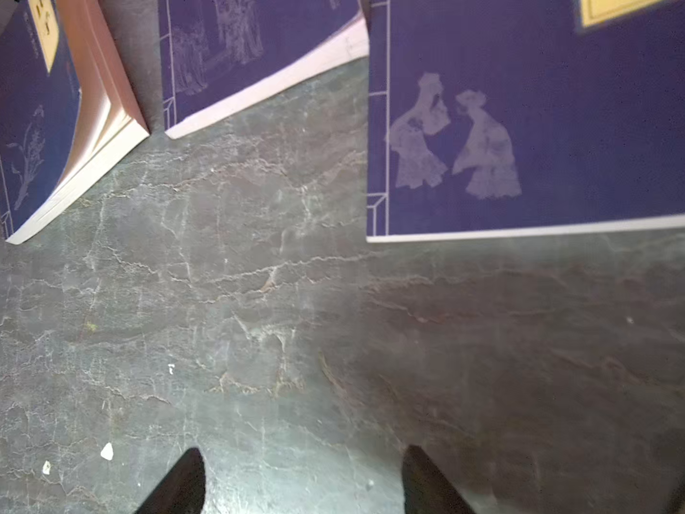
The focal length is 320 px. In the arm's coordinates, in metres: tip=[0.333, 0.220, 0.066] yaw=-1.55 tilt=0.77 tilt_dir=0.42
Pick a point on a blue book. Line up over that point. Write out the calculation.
Blue book: at (237, 49)
Spot straight below the gripper: (345, 435)
Error right in the picture ≈ -0.057 m
Error up in the picture ≈ 0.198 m
Picture right, in the arm's axes = (cos(yaw), sin(yaw)) = (cos(-1.55), sin(-1.55)) = (0.021, -1.000)
Picture up, in the arm's axes = (-sin(yaw), cos(yaw)) = (1.000, 0.021)
Move = error right × picture right + error up × picture up = -0.057 × (0.021, -1.000) + 0.198 × (1.000, 0.021) = (0.197, 0.061) m
Target = tip + move = (0.333, 0.220) + (0.197, 0.061) = (0.530, 0.281) m
Length of the move = √(0.197² + 0.061²) = 0.206 m
Lined up to begin with (within 0.02 m)? 0.206 ≥ 0.02, so no
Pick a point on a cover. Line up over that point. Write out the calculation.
Cover: at (29, 83)
Spot straight below the gripper: (345, 435)
Error right in the picture ≈ -0.238 m
Error up in the picture ≈ 0.226 m
Picture right, in the arm's axes = (cos(yaw), sin(yaw)) = (cos(-1.55), sin(-1.55)) = (0.021, -1.000)
Picture up, in the arm's axes = (-sin(yaw), cos(yaw)) = (1.000, 0.021)
Move = error right × picture right + error up × picture up = -0.238 × (0.021, -1.000) + 0.226 × (1.000, 0.021) = (0.221, 0.243) m
Target = tip + move = (0.333, 0.220) + (0.221, 0.243) = (0.554, 0.463) m
Length of the move = √(0.221² + 0.243²) = 0.328 m
Lined up to begin with (within 0.02 m)? 0.328 ≥ 0.02, so no
